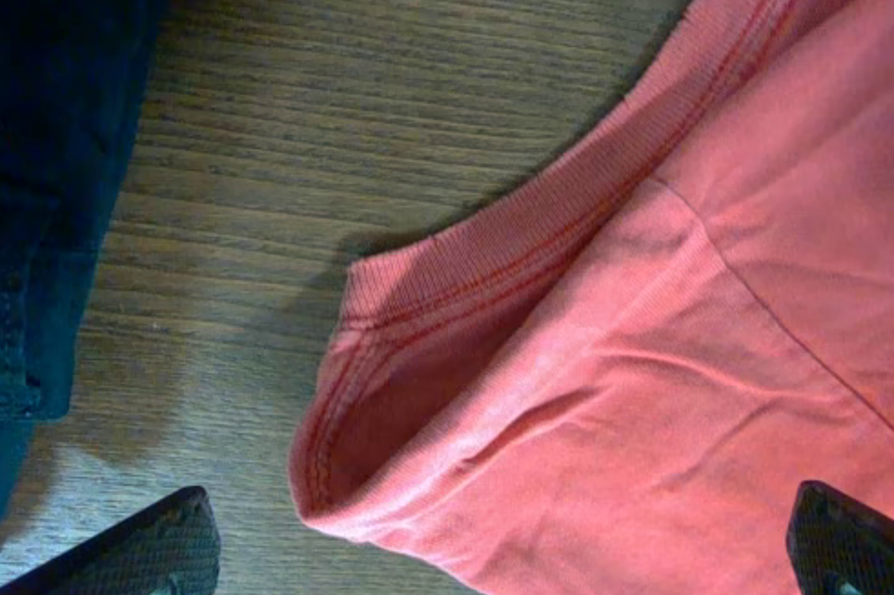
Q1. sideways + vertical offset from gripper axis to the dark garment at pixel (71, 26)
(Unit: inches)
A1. left by 3.2, up by 2.8

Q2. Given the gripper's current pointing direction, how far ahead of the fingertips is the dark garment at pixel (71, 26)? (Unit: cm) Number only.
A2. 5.2

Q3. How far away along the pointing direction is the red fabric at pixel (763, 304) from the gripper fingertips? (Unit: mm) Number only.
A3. 78

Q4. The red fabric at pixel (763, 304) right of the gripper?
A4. Yes.

